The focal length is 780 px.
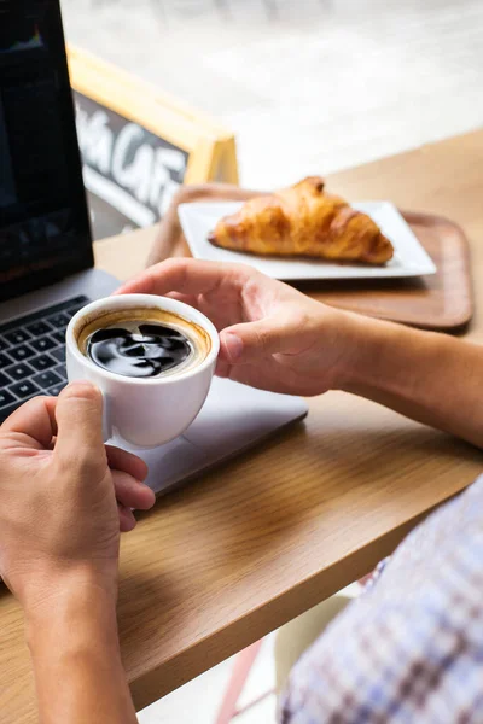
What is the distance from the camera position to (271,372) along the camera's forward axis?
71cm

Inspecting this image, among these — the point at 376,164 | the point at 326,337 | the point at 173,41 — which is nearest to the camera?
the point at 326,337

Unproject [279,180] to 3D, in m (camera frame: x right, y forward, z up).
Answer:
(0.15, 3.01, 0.70)

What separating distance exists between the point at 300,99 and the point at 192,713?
322cm

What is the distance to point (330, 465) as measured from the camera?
0.68 m

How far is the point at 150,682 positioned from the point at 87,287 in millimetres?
460

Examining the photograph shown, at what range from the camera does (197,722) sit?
1198mm

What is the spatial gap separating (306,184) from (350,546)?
21.8 inches

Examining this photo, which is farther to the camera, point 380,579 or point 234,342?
point 234,342

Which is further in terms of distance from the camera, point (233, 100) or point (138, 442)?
point (233, 100)

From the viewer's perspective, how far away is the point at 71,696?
44 cm

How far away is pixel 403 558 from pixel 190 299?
0.44m

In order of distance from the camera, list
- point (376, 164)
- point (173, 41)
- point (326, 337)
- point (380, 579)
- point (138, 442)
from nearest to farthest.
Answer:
point (380, 579) → point (138, 442) → point (326, 337) → point (376, 164) → point (173, 41)

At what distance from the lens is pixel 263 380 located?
0.71 meters

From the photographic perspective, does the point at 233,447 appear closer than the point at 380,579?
No

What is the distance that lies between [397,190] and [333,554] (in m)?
0.73

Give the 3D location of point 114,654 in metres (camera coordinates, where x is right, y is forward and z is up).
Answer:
(-0.08, 0.47, -0.18)

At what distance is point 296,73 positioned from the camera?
420 cm

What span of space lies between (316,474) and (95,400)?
0.24 metres

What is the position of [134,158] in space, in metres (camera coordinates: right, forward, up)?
(-0.22, 1.60, 0.42)

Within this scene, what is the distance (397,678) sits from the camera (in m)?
0.31

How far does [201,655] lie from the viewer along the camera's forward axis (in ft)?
1.73

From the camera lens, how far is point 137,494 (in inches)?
21.7
